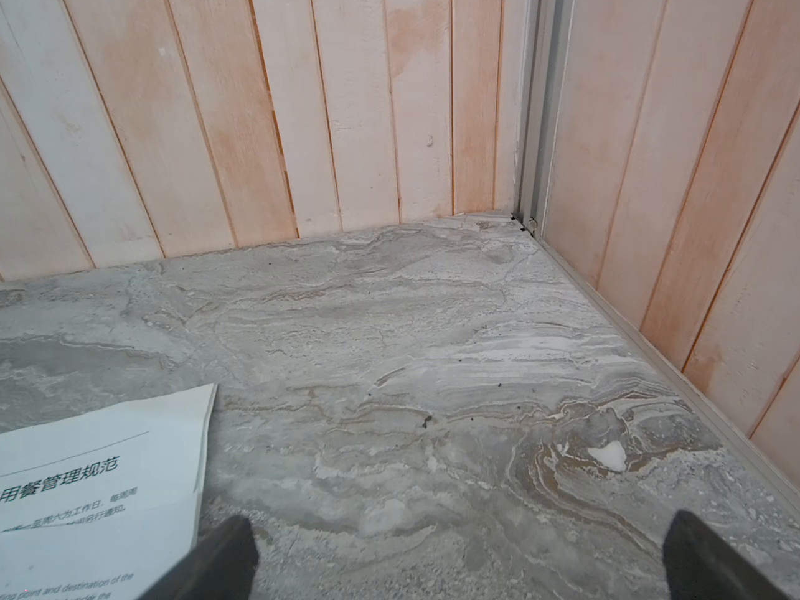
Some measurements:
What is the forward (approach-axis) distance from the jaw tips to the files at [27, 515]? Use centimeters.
8.4cm

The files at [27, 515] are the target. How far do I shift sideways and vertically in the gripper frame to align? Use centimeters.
left by 21.5cm / down by 10.1cm

